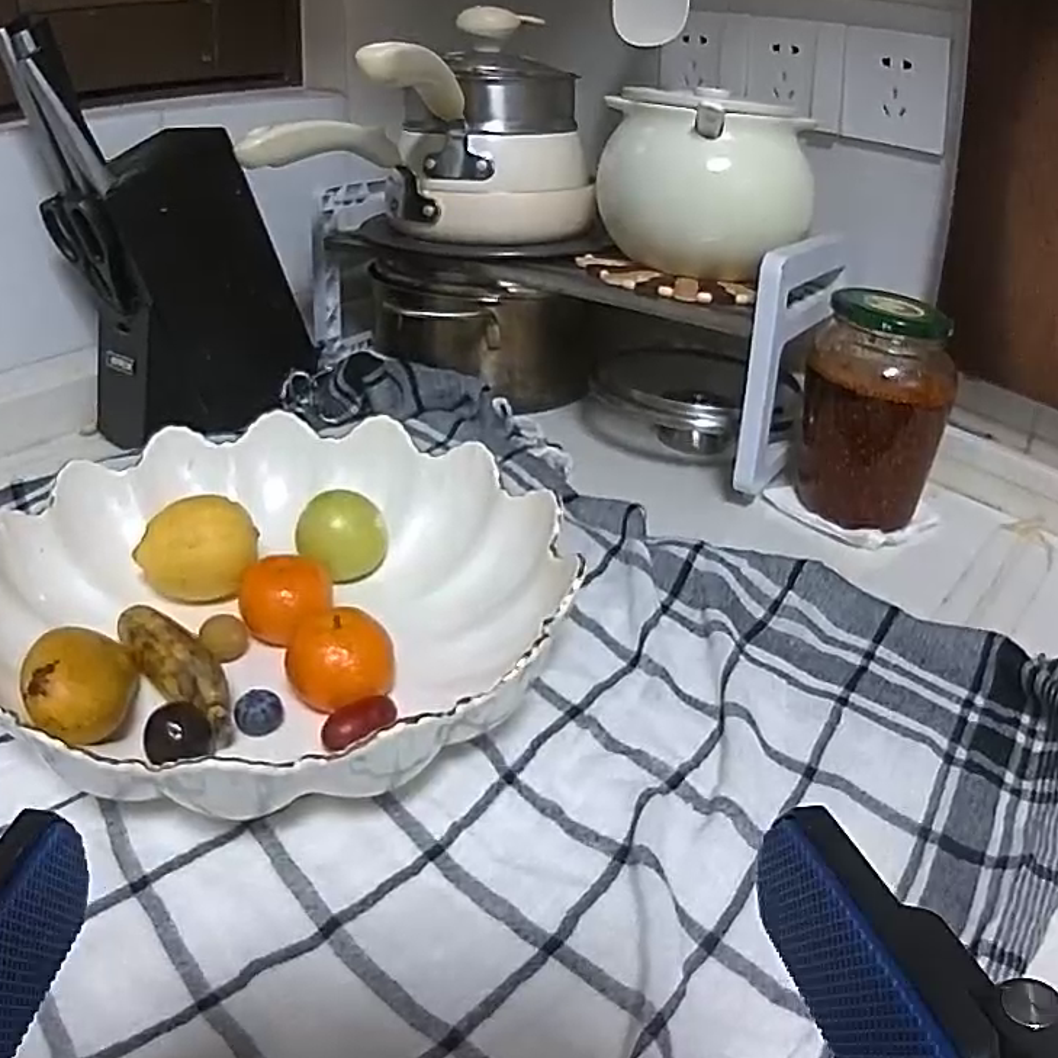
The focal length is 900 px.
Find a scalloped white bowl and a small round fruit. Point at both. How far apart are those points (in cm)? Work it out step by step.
Scalloped white bowl: pixel (476, 582), depth: about 45.0 cm
Small round fruit: pixel (338, 524), depth: about 45.9 cm
Gap in the image plane: about 7.6 cm
Depth gap = 45.9 - 45.0 = 0.9 cm
Total distance = sqrt(gap in the image plane^2 + depth gap^2) = sqrt(7.6^2 + 0.9^2) = 7.7 cm
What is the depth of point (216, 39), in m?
0.70
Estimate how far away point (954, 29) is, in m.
0.47
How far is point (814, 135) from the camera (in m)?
0.59
